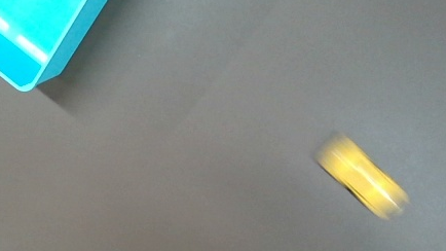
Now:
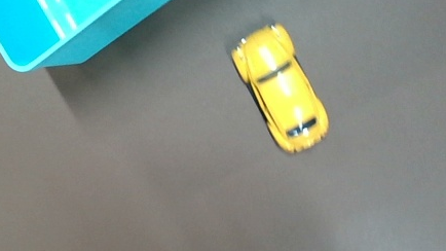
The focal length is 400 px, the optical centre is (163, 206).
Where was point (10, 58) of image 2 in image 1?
[16, 83]
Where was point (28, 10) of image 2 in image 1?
[13, 49]
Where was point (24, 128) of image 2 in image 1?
[35, 132]
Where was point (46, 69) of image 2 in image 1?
[37, 86]
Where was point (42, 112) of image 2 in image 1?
[44, 117]
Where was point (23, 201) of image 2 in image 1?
[51, 185]
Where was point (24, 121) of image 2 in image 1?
[34, 128]
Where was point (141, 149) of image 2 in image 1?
[120, 117]
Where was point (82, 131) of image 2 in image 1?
[76, 119]
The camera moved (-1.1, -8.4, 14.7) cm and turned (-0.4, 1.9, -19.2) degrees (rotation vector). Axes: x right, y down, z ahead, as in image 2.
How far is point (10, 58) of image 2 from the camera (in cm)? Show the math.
Same point in image 1: (16, 83)
Lens distortion: small
With the camera's turn undone = (16, 83) rotated by (0.4, -1.9, 19.2) degrees = (51, 34)
Parallax in x = 51 - 10 = 41 px
Pixels from centre = 51 - 163 = -112 px
Depth = (focal length * move right - pixels from centre * move ahead) / parallax = (400 * (-1.1) - (-112) * 14.7) / 41 = (-440 - (-1646.4)) / 41 = 1206.4 / 41 = 29.4 cm
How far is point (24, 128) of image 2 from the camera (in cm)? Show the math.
Same point in image 1: (35, 132)
Lens distortion: small
With the camera's turn undone = (35, 132) rotated by (0.4, -1.9, 19.2) degrees = (53, 88)
Parallax in y = 88 - 128 = -40 px
Pixels from centre = 88 - 206 = -118 px
Depth = (focal length * move down - pixels from centre * move ahead) / parallax = (400 * (-8.4) - (-118) * 14.7) / (-40) = (-3360 - (-1734.6)) / (-40) = -1625.4 / (-40) = 40.6 cm
